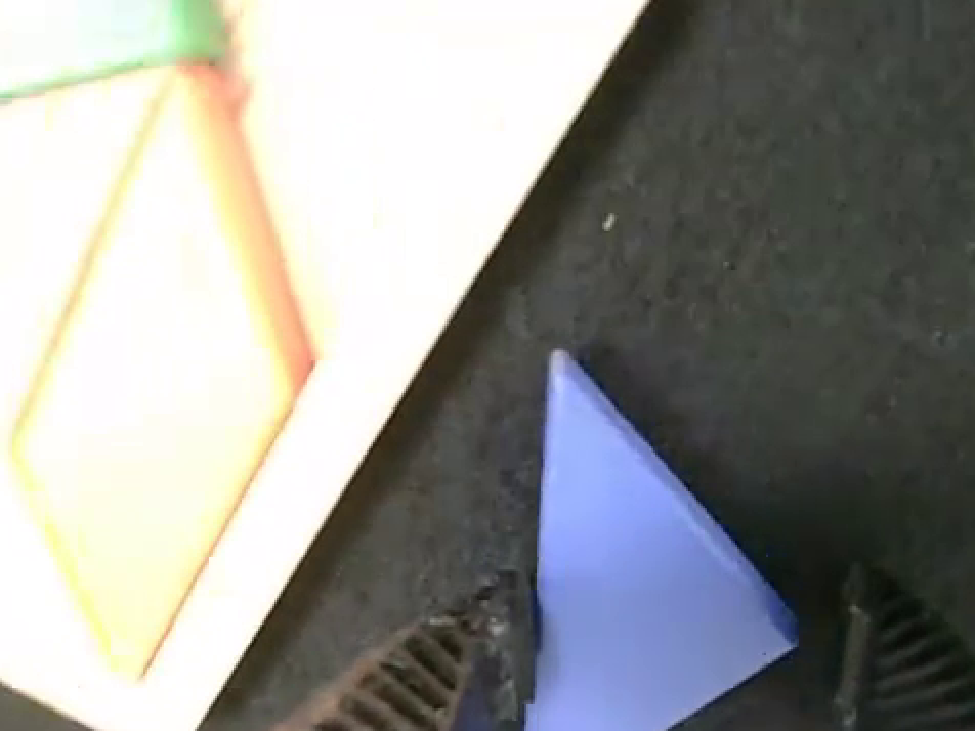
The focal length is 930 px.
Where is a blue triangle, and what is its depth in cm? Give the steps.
Position in the image: (636, 594)
Edges: (538, 584), (781, 601)
Apparent span = √((781 − 538)² + (601 − 584)²) = 244 px
True span ≈ 3.3 cm
Depth = focal length × true span ÷ apparent span = 930 × 3.3 ÷ 244 = 12.6 cm
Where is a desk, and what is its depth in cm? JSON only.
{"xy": [971, 207], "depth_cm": 10.7}
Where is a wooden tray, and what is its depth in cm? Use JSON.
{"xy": [416, 228], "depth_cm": 10.6}
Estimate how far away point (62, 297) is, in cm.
10.8
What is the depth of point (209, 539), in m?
0.12
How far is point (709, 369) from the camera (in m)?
0.11
